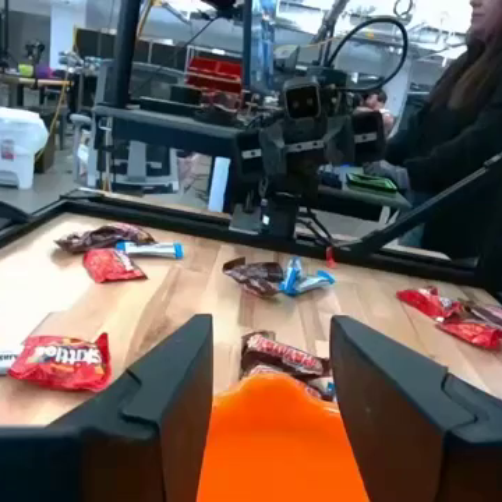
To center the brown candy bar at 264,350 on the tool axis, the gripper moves 1.8 cm to the right and 16.8 cm down.
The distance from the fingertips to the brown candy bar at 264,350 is 31.3 cm.
